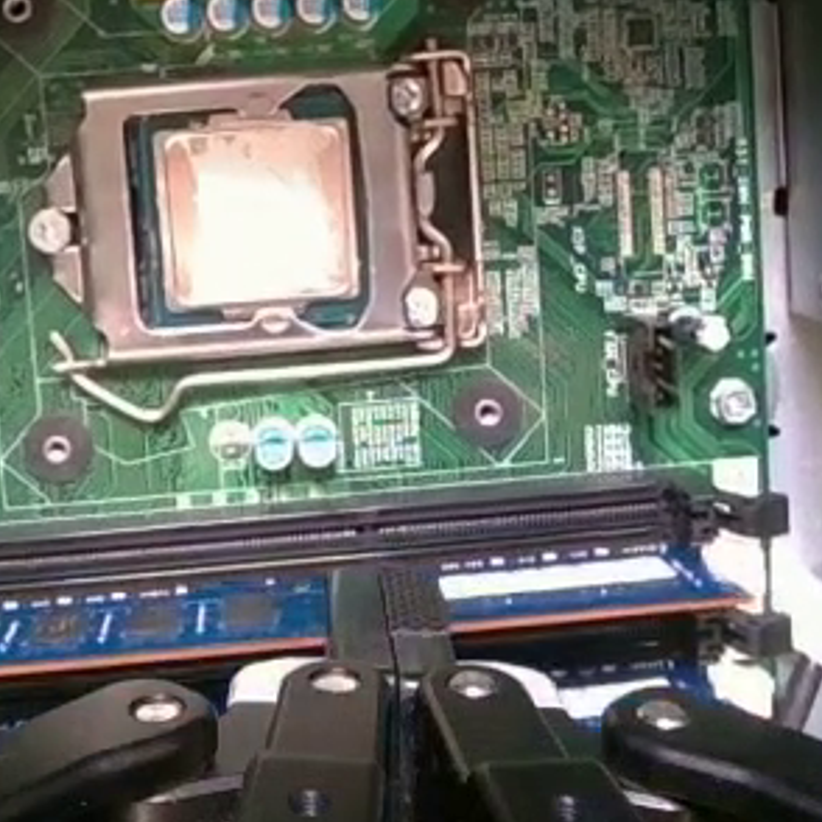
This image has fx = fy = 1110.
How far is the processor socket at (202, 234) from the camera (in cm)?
18.8
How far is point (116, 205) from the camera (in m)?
0.18
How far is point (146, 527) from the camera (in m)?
0.19
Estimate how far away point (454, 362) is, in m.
0.19
